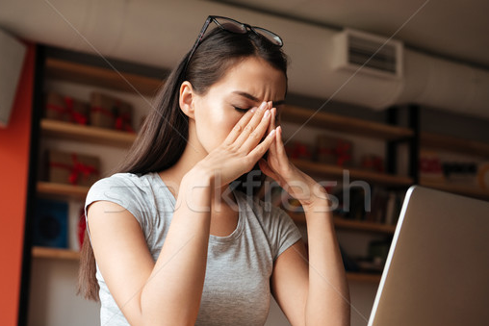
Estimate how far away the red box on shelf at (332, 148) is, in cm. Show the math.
Endpoints: (315, 150), (353, 150)
Real size ≈ 28.8 cm
Size in the image = 353 - 315 = 38 px
Focal length ≈ 580 px
Distance from the camera = focal length × real size / size in the image = 580 × 28.8 / 38 = 439.6 cm
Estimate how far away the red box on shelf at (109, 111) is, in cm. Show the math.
Endpoints: (89, 111), (133, 111)
Real size ≈ 27.2 cm
Size in the image = 133 - 89 = 44 px
Distance from the camera = focal length × real size / size in the image = 580 × 27.2 / 44 = 358.5 cm
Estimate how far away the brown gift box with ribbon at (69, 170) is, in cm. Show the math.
Endpoints: (46, 165), (100, 172)
Real size ≈ 33.1 cm
Size in the image = √((100 - 46)² + (172 - 165)²) = 54 px
Distance from the camera = focal length × real size / size in the image = 580 × 33.1 / 54 = 355.5 cm
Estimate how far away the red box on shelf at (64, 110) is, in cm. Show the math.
Endpoints: (45, 104), (89, 112)
Real size ≈ 27.4 cm
Size in the image = √((89 - 45)² + (112 - 104)²) = 45 px
Distance from the camera = focal length × real size / size in the image = 580 × 27.4 / 45 = 353.2 cm
